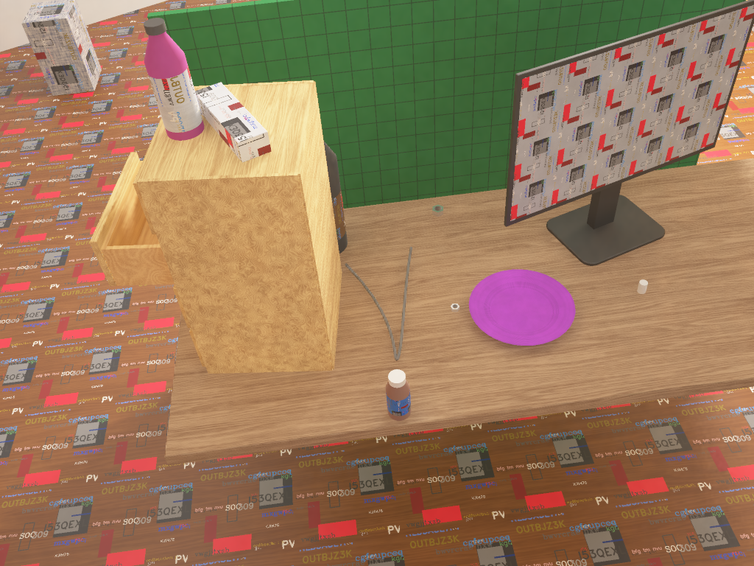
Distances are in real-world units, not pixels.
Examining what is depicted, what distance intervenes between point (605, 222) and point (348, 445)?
0.96 m

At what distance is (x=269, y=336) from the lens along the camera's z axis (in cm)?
131.4

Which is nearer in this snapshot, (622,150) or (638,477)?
(622,150)

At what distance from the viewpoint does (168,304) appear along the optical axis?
2517 millimetres

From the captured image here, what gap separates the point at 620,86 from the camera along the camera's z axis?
1338mm

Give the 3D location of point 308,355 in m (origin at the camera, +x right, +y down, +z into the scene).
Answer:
(-0.129, 0.137, 1.351)

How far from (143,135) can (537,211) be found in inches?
94.01

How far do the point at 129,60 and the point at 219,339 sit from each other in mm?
3032

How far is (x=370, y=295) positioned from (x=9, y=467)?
4.293 ft

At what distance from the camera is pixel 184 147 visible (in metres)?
1.13

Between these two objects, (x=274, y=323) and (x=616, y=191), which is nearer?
(x=274, y=323)

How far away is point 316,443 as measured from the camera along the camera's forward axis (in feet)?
4.24

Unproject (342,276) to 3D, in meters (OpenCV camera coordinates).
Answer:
(-0.076, -0.014, 1.564)

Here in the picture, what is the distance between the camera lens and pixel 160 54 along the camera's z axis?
41.27 inches

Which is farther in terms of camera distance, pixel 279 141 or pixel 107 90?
pixel 107 90

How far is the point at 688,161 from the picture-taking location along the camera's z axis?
2.06m

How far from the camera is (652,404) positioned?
2093 mm
